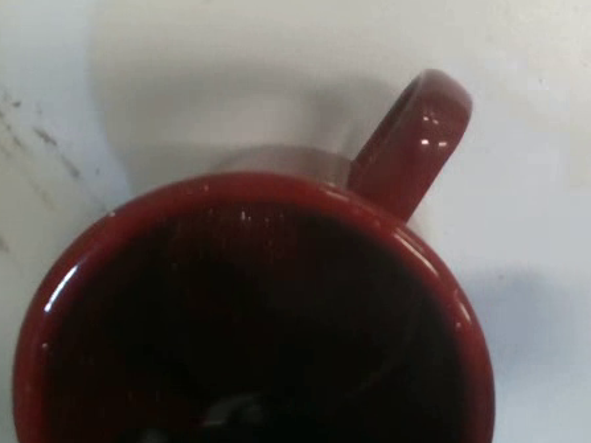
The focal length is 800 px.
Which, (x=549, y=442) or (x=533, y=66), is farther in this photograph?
(x=549, y=442)

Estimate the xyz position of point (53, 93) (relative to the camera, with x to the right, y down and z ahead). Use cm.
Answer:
(-7.4, -3.9, 24.8)

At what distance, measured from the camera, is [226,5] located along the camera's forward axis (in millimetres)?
239

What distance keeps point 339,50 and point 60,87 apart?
8.6 centimetres

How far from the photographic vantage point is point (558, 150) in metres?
0.243

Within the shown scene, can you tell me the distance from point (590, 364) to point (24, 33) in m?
0.205

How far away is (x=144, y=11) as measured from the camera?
9.46 inches

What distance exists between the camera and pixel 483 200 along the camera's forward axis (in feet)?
0.812

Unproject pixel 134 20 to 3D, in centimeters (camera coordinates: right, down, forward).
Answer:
(-4.8, -6.0, 24.1)

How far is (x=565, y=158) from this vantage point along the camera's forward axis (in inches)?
9.56

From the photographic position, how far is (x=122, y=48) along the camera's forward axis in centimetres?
24.3

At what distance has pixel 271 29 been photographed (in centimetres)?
23.9

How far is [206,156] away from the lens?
0.817 feet

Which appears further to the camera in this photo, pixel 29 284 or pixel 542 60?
pixel 29 284

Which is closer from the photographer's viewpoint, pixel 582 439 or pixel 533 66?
pixel 533 66

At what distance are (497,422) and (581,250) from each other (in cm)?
6.3
